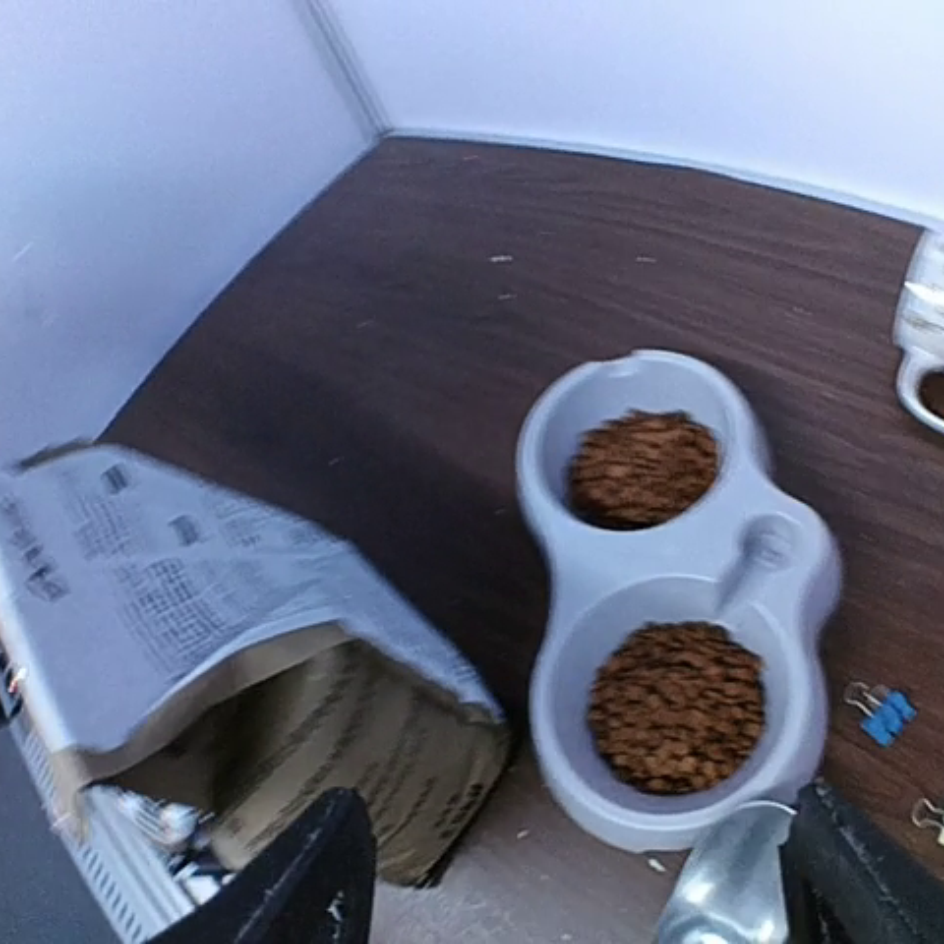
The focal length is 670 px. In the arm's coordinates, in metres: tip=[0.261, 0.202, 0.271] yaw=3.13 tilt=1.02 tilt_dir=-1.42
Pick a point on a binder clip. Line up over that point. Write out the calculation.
Binder clip: at (885, 708)
Spot straight below the gripper: (698, 839)
Gap right in the picture ≈ 0.101 m
Gap up in the picture ≈ 0.057 m
Picture right, in the arm's axes = (cos(yaw), sin(yaw)) = (cos(3.13), sin(3.13)) = (-1.000, 0.012)
Picture up, in the arm's axes = (-sin(yaw), cos(yaw)) = (-0.012, -1.000)
Move = gap right × picture right + gap up × picture up = 0.101 × (-1.000, 0.012) + 0.057 × (-0.012, -1.000) = (-0.102, -0.056) m
Goal = tip + move = (0.261, 0.202) + (-0.102, -0.056) = (0.159, 0.146) m
Distance to move = √((-0.102)² + (-0.056)²) = 0.116 m
Lined up before moving (within 0.02 m)? 0.116 ≥ 0.02, so no
